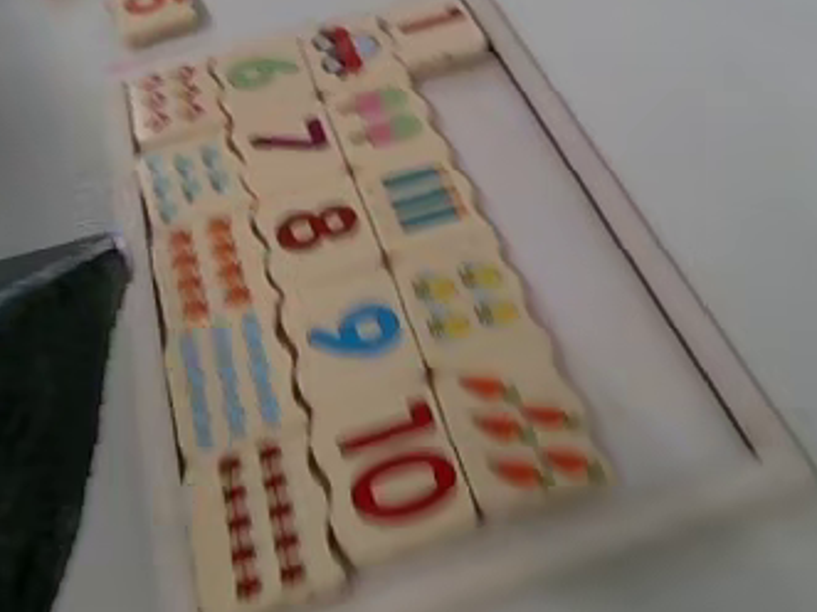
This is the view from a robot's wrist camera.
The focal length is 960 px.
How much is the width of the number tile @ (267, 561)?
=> 1.1 in
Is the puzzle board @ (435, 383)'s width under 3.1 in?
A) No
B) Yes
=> A
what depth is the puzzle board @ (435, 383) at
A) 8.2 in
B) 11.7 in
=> A
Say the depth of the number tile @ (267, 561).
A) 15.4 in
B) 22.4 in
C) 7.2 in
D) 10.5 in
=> C
